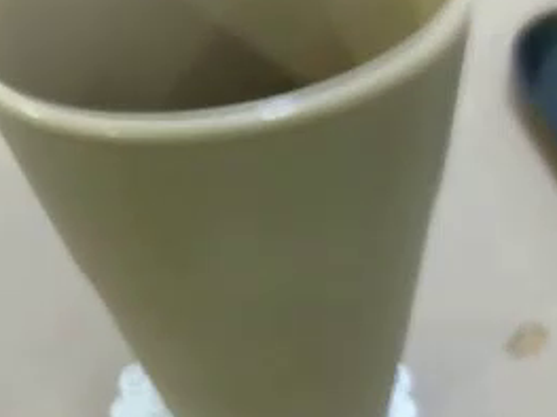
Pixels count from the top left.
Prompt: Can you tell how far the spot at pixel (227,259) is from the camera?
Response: The depth is 0.12m.

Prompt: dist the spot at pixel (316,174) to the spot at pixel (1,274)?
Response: Close to 0.21m.

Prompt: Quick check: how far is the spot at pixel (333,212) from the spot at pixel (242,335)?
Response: It's about 0.03m.

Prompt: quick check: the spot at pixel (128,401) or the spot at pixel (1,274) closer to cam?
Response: The spot at pixel (128,401), by the look of it.

